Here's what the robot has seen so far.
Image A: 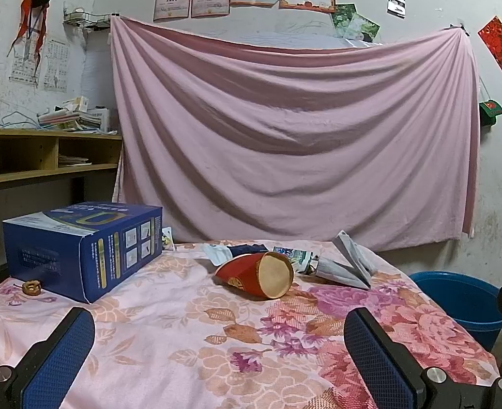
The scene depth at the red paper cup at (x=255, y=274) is 30 centimetres.
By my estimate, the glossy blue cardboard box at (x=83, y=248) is 24 centimetres from the camera.
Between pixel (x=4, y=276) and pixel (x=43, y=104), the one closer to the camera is pixel (x=4, y=276).
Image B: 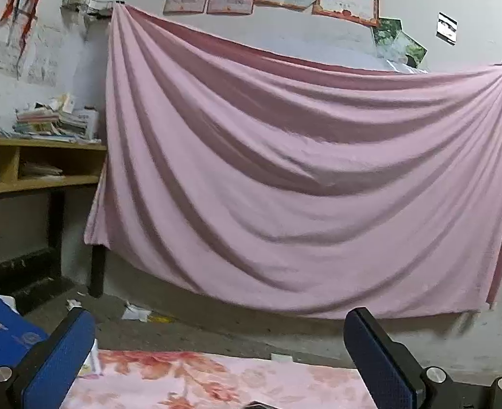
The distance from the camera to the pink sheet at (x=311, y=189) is 104 centimetres.
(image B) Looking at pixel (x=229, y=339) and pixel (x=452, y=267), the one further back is pixel (x=229, y=339).
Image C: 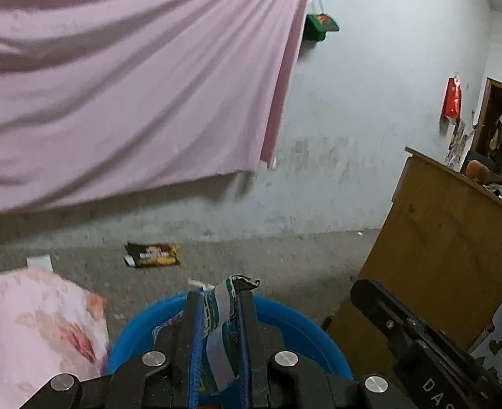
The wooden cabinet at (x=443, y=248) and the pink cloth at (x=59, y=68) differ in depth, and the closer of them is the wooden cabinet.
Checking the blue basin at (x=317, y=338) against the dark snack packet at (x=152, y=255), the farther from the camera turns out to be the dark snack packet.
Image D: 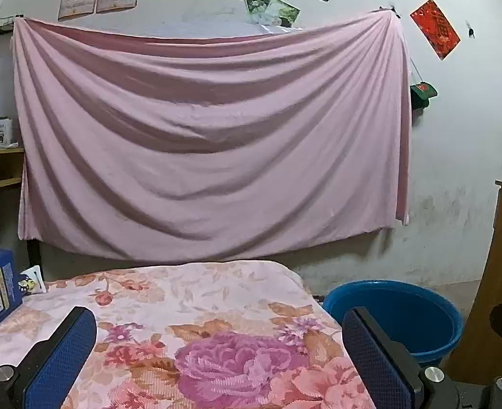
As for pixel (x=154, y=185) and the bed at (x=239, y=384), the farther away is pixel (x=154, y=185).
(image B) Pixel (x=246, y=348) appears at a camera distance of 111 centimetres.
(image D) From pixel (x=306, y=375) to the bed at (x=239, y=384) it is 6 centimetres.
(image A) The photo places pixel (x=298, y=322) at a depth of 26 centimetres.
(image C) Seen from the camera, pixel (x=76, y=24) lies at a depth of 64 centimetres.
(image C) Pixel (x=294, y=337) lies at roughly 36 centimetres from the camera.
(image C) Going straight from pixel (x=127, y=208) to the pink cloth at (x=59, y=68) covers 58 centimetres.
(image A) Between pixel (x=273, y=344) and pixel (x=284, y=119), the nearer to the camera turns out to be pixel (x=273, y=344).
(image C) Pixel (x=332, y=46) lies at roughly 122 centimetres from the camera.
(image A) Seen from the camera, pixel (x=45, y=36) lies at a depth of 97 centimetres.
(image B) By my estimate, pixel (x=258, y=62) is 100 centimetres from the camera.
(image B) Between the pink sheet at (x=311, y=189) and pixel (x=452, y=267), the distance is 65 centimetres.
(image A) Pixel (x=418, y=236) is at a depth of 124 centimetres.
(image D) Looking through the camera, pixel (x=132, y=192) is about 109 centimetres away.
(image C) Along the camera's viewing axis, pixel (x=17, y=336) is 17 centimetres out.
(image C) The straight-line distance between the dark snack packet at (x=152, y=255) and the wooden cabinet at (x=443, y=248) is 100 centimetres.
